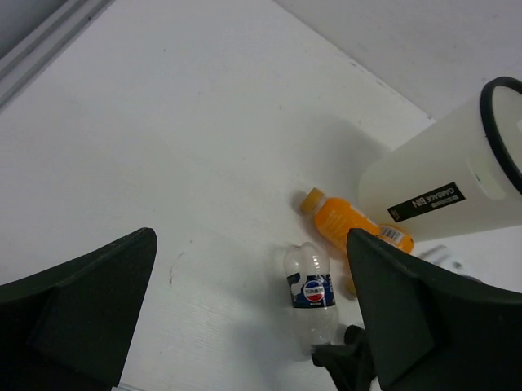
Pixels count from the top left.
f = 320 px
1. Work out how far the gripper fingertips are from the bottle at column 307, row 264. (Unit: millimetres) Roughly is fine.
276 mm
